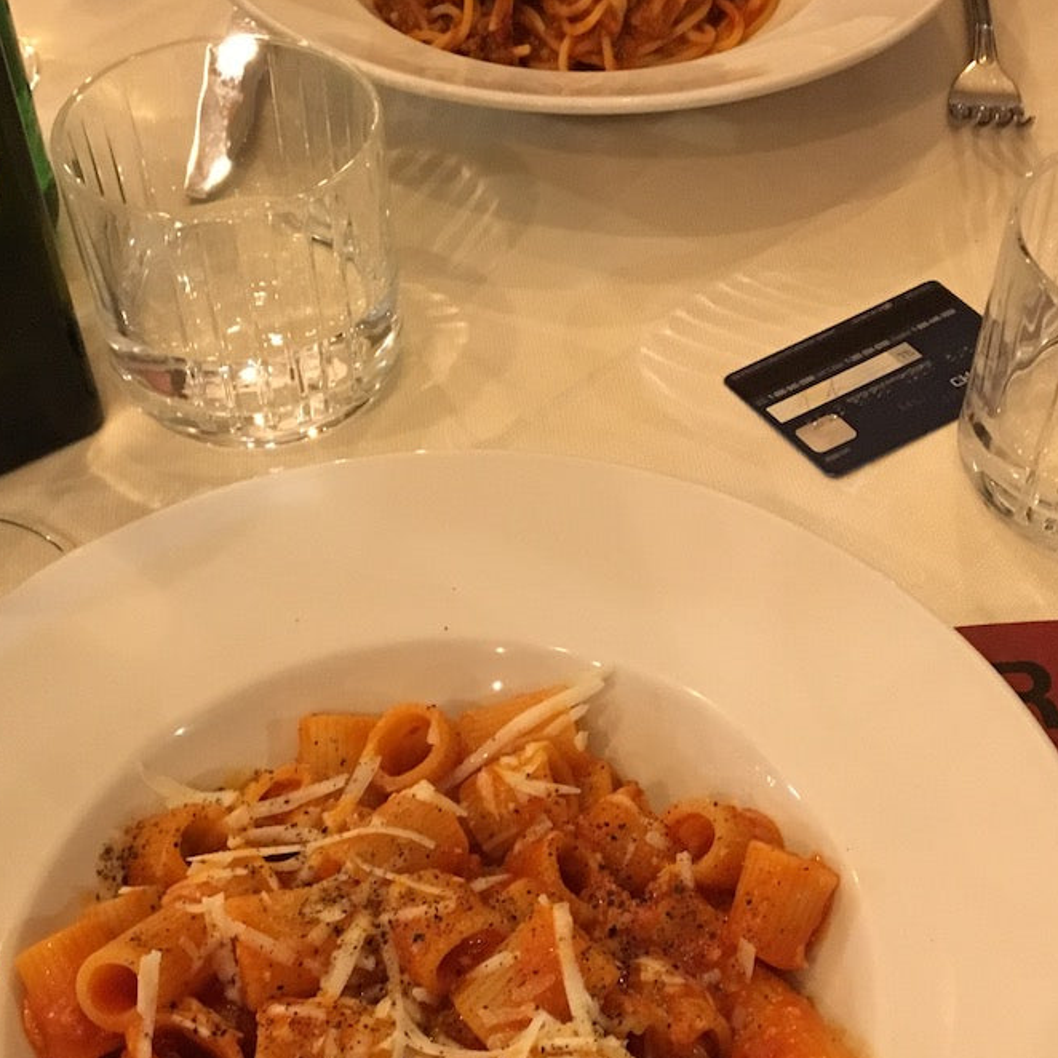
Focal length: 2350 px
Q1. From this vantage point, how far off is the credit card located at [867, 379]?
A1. It's roughly 799 mm from the lens.

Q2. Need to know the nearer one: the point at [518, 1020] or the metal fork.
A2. Should be the point at [518, 1020].

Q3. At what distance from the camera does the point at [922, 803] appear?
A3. About 631 mm.

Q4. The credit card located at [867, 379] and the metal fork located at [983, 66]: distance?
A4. Looks like 181 mm.

